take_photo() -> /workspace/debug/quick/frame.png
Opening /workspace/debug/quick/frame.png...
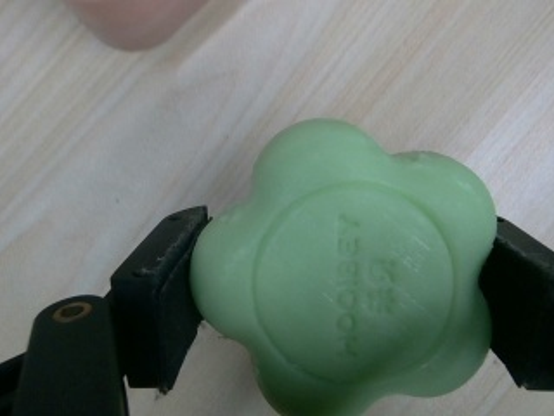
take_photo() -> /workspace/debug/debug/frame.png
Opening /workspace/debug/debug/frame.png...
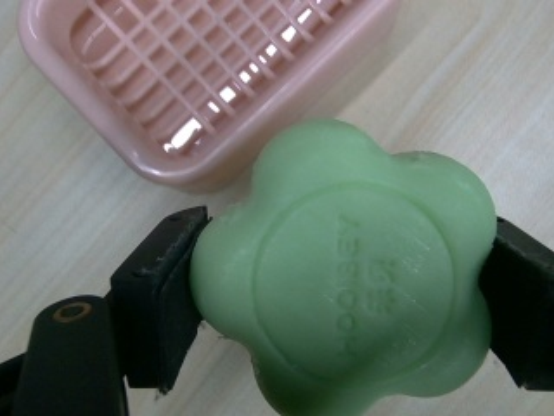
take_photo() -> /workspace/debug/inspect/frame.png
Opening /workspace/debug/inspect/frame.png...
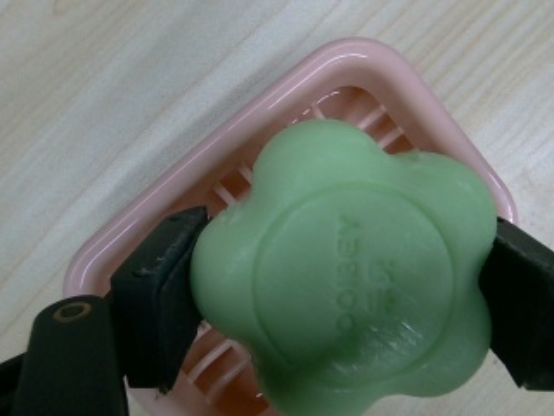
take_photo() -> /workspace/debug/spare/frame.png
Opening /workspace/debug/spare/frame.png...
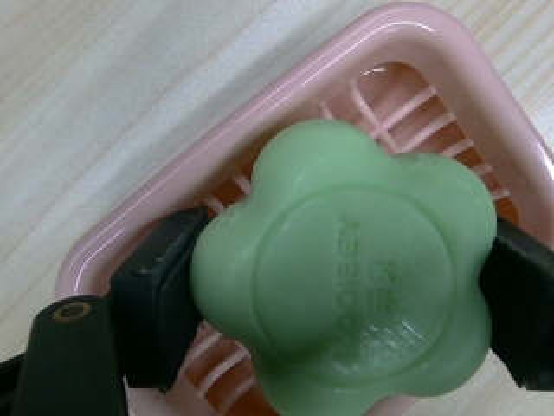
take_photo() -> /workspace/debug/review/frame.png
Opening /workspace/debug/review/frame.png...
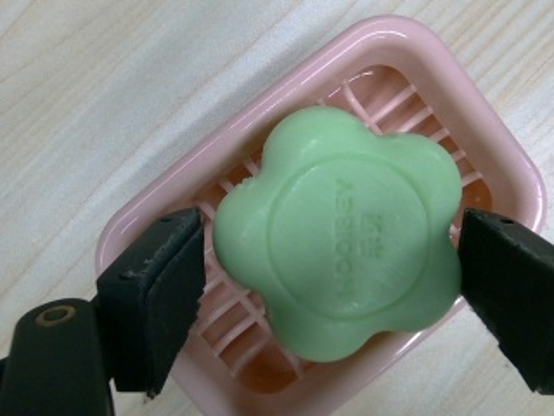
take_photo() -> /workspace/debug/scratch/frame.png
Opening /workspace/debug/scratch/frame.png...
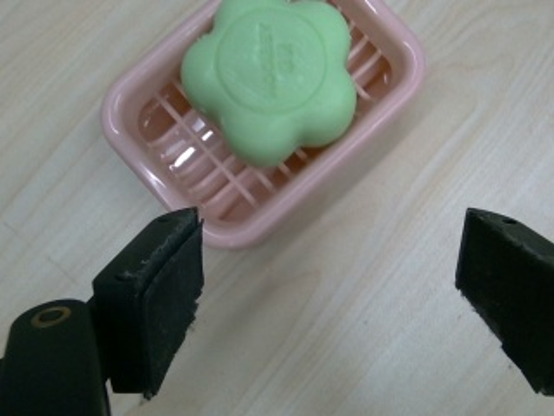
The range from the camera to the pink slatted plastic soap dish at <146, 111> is 16.3 cm.
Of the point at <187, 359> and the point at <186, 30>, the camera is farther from the point at <187, 359>.
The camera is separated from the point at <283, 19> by 13.2 cm.
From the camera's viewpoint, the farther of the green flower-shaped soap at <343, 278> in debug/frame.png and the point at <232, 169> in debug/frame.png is the point at <232, 169> in debug/frame.png.
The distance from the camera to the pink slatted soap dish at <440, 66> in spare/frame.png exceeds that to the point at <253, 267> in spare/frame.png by 2.6 cm.
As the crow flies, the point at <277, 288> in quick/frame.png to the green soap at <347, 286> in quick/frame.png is 1.3 cm.
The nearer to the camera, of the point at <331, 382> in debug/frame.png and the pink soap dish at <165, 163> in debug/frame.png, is the point at <331, 382> in debug/frame.png.
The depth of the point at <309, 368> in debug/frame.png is 7.3 cm.
